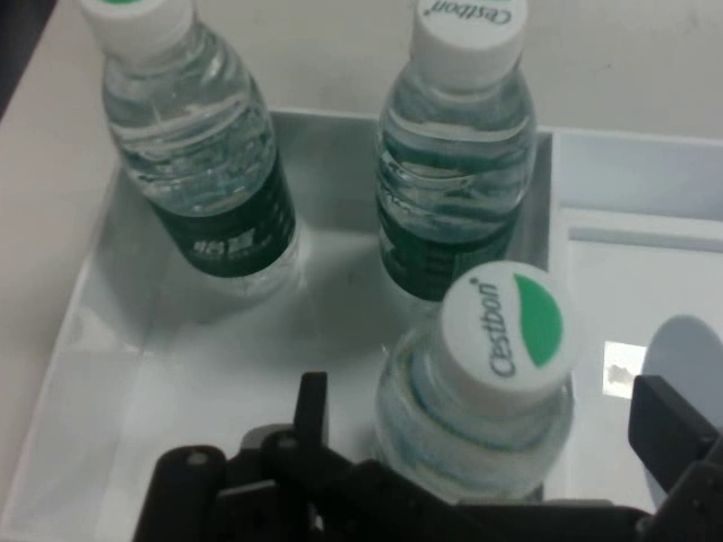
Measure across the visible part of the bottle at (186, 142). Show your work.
Actual size ≈ 5.8 cm
Edges: (123, 159), (270, 121)
Apparent size = √((270 - 123)² + (159 - 121)²) = 152 px
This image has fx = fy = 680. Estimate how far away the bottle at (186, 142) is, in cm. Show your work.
Depth = focal length · actual size / apparent size = 680 · 5.8 / 152 = 25.9 cm
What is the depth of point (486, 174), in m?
0.234
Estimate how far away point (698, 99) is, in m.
0.408
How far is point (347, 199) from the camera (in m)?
0.385
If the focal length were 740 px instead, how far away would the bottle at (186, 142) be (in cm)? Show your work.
Depth = focal length · actual size / apparent size = 740 · 5.8 / 152 = 28.2 cm
